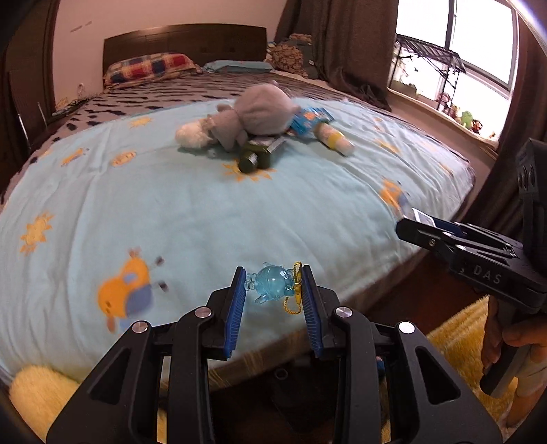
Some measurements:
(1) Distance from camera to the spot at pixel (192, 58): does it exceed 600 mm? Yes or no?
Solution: Yes
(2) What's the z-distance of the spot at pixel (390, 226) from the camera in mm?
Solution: 207 mm
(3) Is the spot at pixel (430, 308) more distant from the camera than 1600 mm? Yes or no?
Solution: No
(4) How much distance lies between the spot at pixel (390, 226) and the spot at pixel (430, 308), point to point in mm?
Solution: 794 mm
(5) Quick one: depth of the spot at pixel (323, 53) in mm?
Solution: 1207 mm
